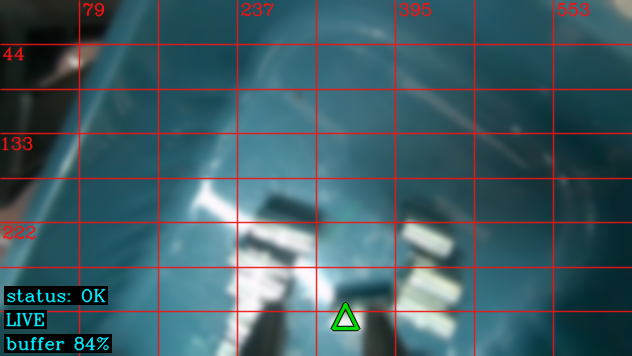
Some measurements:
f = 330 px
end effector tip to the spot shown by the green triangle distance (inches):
1.8
